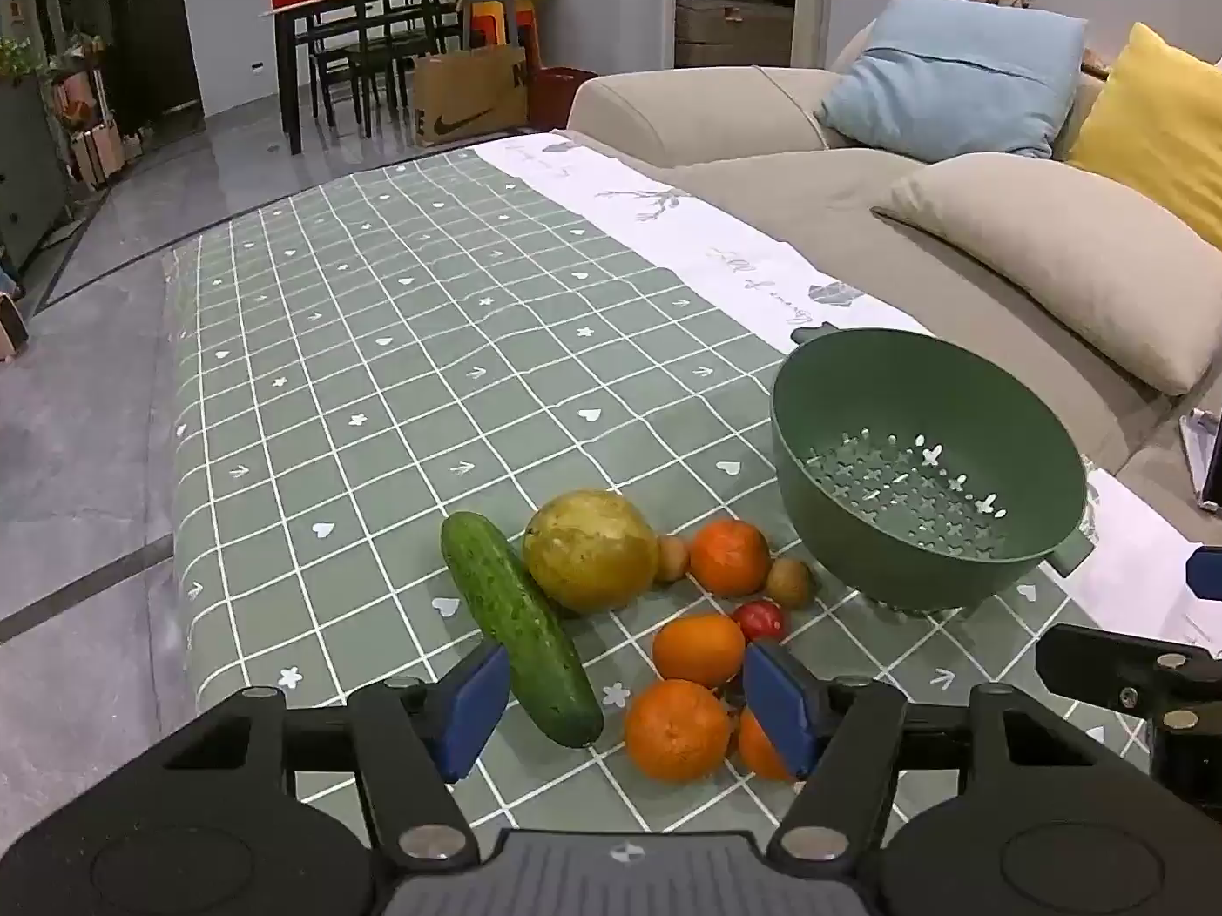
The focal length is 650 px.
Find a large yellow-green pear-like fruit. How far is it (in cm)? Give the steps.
Location: (591, 549)
Opposite edges: (552, 500), (630, 602)
Span in pixels = sqrt((630 - 552)^2 + (602 - 500)^2) = 128 px
Real span ≈ 6.2 cm
Distance = focal length * real span / span in pixels = 650 * 6.2 / 128 = 31.5 cm
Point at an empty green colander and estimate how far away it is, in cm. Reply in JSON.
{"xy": [927, 467], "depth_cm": 42.1}
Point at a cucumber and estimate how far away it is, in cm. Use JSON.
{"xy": [519, 625], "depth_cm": 29.8}
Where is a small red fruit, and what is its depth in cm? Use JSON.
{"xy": [759, 619], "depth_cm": 31.3}
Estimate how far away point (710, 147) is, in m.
0.913
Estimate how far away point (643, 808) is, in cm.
27.0
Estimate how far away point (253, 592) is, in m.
0.345
